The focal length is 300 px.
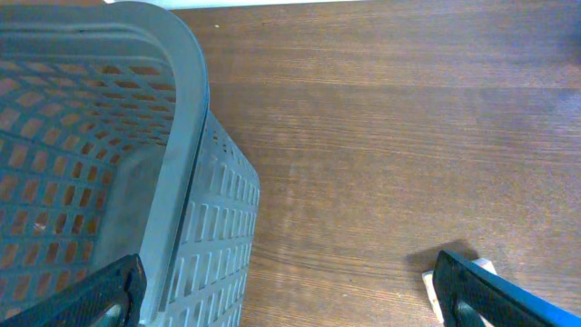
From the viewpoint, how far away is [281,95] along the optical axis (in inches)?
18.17

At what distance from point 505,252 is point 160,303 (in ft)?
1.270

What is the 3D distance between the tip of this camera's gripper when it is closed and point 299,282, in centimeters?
32.3

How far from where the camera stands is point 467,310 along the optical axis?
0.078 metres

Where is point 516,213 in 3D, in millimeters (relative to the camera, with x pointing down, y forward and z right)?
(60, 359, 277)

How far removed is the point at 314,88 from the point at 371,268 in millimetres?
270

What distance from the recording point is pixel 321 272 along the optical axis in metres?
0.389

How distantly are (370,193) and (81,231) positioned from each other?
39.1 centimetres

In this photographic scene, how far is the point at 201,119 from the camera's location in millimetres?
155

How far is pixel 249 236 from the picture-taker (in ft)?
1.264

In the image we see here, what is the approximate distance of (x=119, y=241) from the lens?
1.405ft

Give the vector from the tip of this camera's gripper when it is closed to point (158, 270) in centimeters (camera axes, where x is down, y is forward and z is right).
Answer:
(1.6, 4.3, -6.2)

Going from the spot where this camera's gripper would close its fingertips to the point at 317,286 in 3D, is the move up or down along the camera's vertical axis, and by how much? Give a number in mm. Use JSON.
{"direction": "down", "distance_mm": 127}

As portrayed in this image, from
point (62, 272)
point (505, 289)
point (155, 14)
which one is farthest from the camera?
point (62, 272)

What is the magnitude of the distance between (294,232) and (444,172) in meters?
0.216

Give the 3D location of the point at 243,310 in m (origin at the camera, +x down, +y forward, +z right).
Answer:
(0.198, 0.398, -0.065)

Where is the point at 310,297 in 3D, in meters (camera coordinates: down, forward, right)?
(0.174, 0.385, 0.025)

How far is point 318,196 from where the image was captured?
414 mm

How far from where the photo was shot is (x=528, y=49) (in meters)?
0.401

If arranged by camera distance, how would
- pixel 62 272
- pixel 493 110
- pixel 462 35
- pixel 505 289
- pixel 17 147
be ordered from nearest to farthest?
1. pixel 505 289
2. pixel 17 147
3. pixel 62 272
4. pixel 493 110
5. pixel 462 35

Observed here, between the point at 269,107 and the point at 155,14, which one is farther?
the point at 269,107

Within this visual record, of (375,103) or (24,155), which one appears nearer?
(24,155)

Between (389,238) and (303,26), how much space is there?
0.354 m

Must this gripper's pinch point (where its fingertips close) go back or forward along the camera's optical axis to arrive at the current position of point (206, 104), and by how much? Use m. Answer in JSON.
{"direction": "forward", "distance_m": 0.065}

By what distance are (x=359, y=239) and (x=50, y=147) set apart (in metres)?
0.380

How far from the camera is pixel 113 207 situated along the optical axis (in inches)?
17.34
